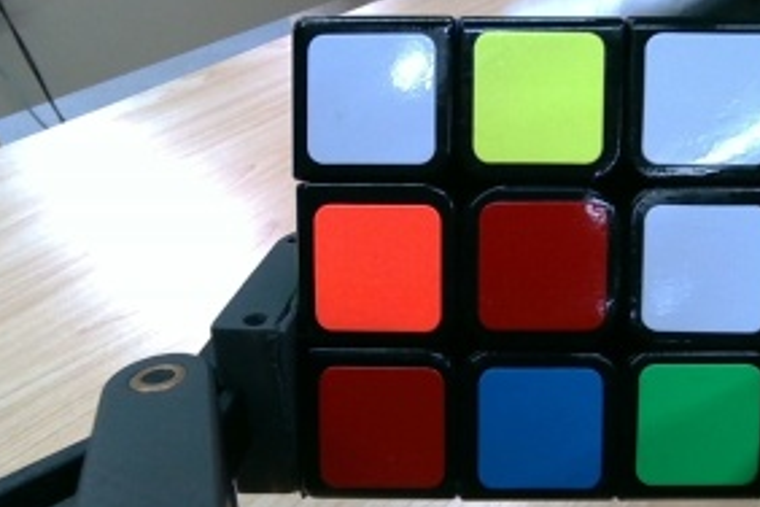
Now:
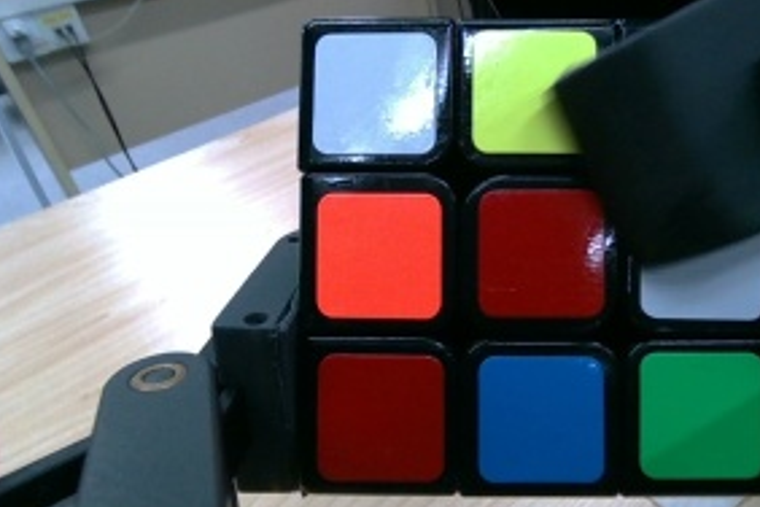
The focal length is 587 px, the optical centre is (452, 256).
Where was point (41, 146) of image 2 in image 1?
out of view
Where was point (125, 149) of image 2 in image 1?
[51, 100]
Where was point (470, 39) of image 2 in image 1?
moved
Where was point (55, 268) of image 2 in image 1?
[20, 208]
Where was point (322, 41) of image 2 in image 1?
moved
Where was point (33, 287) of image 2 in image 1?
out of view
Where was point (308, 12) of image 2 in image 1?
out of view
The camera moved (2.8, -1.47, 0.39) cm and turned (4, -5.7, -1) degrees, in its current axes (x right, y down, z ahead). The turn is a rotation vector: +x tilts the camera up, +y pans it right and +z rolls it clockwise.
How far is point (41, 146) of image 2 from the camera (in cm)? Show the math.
Match in image 1: out of view, so can't triangulate
Depth ≈ 134.4 cm
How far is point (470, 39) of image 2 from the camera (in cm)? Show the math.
Match in image 1: it moved, so can't triangulate
Depth ≈ 7.7 cm
